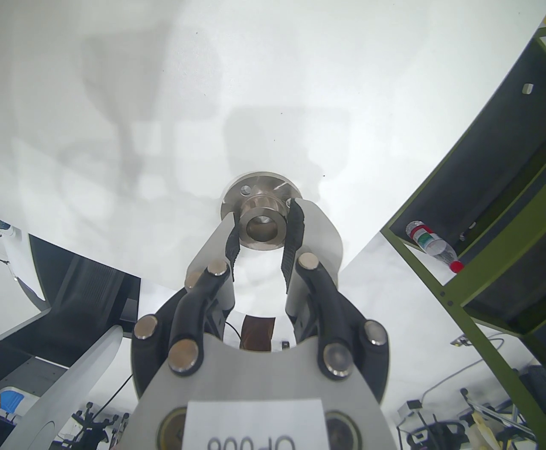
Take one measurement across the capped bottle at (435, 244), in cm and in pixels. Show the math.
Physical size ≈ 6.4 cm
Opposite edges: (427, 254), (441, 238)
Apparent size = √((441 - 427)² + (254 - 238)²) = 21 px
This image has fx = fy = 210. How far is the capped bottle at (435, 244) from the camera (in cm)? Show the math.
Distance = focal length · physical size / apparent size = 210 · 6.4 / 21 = 64.0 cm
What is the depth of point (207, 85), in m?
0.10
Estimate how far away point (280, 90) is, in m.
0.10
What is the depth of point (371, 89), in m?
0.10
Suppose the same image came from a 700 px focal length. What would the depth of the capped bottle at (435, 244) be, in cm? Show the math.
Distance = focal length · physical size / apparent size = 700 · 6.4 / 21 = 213.3 cm
